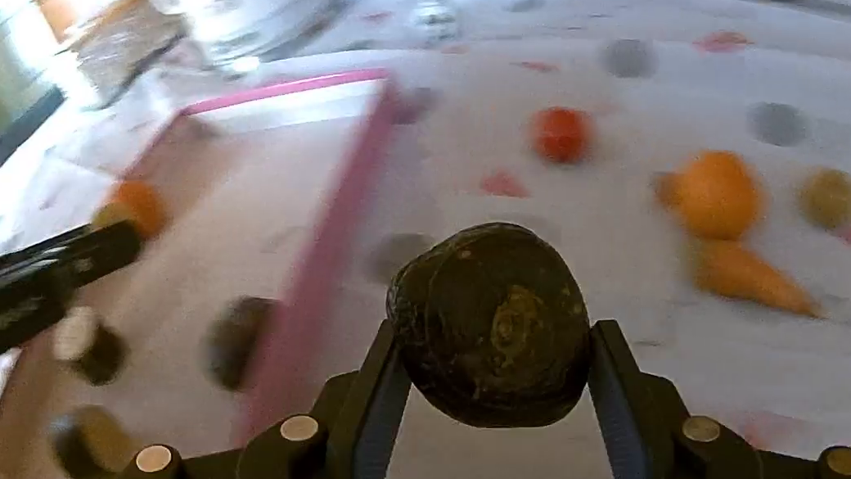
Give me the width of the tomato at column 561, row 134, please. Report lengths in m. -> 0.029 meters
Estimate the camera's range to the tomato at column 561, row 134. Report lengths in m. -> 0.244 meters
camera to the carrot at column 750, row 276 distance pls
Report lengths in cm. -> 17.7 centimeters
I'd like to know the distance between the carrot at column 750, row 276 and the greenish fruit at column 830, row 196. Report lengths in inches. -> 2.5 inches
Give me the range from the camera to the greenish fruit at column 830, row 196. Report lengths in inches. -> 7.6 inches
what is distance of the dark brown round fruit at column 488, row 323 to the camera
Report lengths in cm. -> 10.4 centimeters
